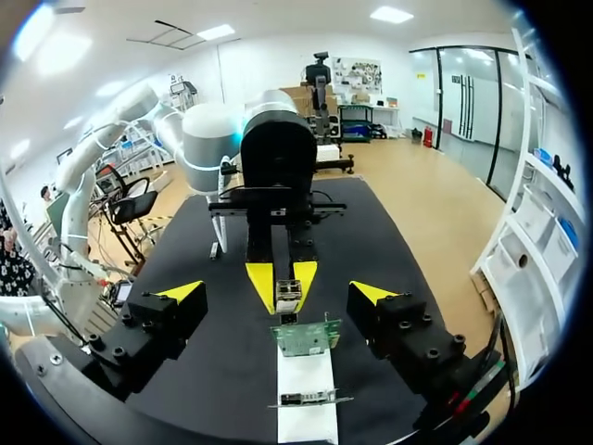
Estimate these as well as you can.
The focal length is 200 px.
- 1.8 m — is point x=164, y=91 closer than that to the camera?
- No.
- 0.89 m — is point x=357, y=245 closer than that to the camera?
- Yes.
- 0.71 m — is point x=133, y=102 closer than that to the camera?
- Yes.
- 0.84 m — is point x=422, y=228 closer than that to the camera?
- No.
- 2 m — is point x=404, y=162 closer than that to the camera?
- No.
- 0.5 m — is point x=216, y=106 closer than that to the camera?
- Yes.
